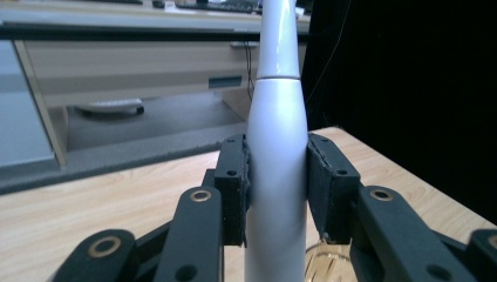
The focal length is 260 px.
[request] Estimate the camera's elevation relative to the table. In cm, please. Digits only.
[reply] 28.0
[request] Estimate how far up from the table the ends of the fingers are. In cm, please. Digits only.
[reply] 21.6
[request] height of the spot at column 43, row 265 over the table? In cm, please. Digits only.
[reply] 0.0
